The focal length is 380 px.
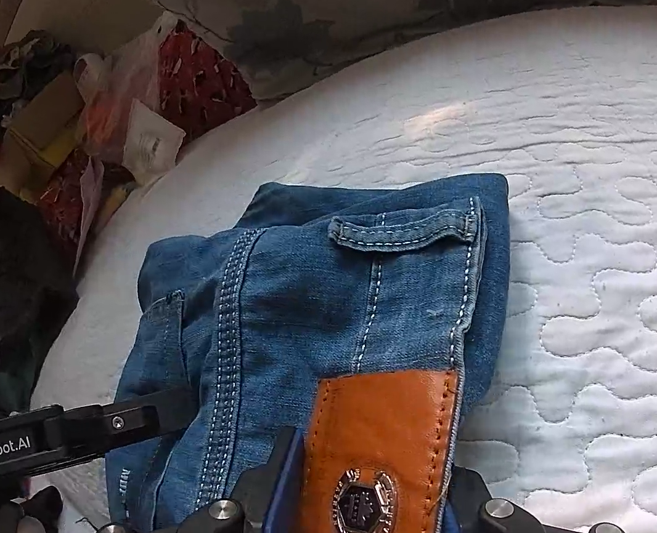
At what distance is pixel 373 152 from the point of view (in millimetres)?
252

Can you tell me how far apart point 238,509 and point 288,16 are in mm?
464

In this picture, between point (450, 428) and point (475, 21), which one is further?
point (475, 21)

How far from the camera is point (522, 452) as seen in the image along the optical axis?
0.345 feet

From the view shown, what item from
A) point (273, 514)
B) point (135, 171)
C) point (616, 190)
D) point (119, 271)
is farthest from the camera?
point (135, 171)

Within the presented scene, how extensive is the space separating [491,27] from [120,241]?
1.910 feet

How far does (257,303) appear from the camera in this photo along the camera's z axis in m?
0.147

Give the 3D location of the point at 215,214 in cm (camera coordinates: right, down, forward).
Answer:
(-10.6, -5.1, 34.8)

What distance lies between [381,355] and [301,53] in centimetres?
43.4

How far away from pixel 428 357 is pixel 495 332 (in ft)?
0.088

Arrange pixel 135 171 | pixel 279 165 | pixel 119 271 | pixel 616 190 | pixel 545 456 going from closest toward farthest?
pixel 545 456 → pixel 616 190 → pixel 279 165 → pixel 119 271 → pixel 135 171

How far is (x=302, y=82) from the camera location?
1.449 ft

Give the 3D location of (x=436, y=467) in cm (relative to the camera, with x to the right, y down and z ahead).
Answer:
(2.6, 4.8, 8.0)

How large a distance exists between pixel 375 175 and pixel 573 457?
190mm

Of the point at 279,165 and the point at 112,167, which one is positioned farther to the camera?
the point at 112,167

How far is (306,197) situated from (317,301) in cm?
8.1

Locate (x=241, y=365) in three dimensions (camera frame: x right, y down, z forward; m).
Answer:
(-0.034, 0.037, 0.142)

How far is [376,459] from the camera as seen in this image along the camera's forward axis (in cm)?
9.0

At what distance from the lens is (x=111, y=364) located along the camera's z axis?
322 mm

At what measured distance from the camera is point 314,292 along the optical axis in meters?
0.144

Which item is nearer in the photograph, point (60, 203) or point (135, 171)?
point (135, 171)

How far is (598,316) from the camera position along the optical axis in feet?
0.373

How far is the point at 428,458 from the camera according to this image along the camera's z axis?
0.082 m
